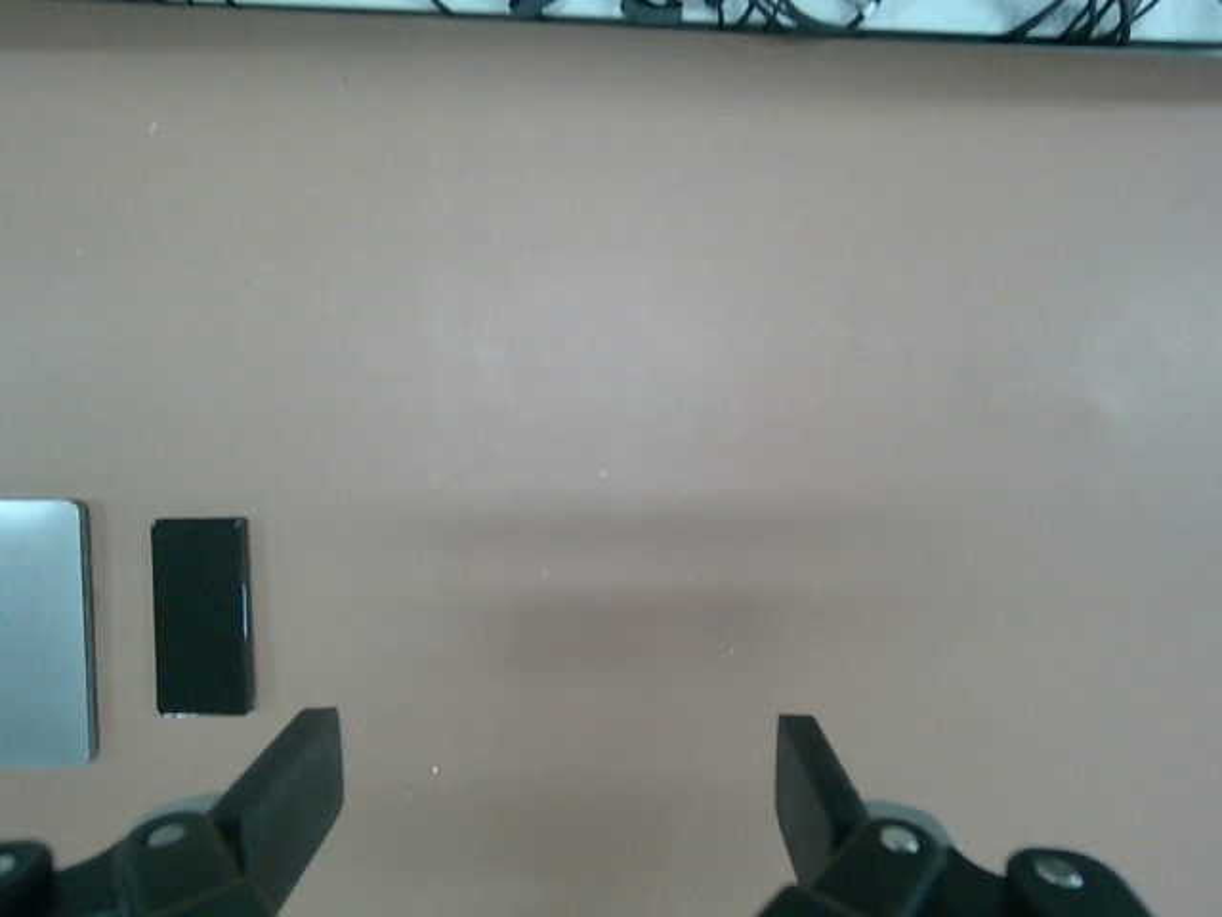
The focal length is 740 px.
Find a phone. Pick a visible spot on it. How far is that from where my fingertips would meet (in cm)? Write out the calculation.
Where the fingertips would meet: at (567, 730), depth ≈ 16.4 cm
Phone: at (201, 616), depth ≈ 57.9 cm
Forward = object depth − fingertip depth = 57.9 − 16.4 = 41.5 cm
Right of the fingertips ≈ -31.6 cm
Down from the fingertips ≈ 6.2 cm
Straight-line distance = √(forward² + right² + down²) = √(41.5² + (-31.6)² + 6.2²) = 52.5 cm
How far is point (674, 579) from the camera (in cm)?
59.5
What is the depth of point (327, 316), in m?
0.573
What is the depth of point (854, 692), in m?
0.606
